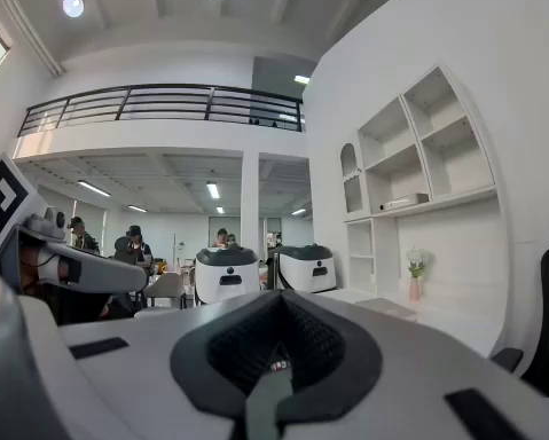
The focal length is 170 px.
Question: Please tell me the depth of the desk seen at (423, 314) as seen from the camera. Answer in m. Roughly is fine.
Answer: ~0.58 m

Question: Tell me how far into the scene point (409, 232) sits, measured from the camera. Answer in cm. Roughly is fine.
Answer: ~97 cm

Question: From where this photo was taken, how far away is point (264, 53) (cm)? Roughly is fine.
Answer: ~282 cm

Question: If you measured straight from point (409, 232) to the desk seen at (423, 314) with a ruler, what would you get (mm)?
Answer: ~566 mm

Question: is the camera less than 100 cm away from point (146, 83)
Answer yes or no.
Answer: no

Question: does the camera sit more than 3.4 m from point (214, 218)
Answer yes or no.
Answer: yes

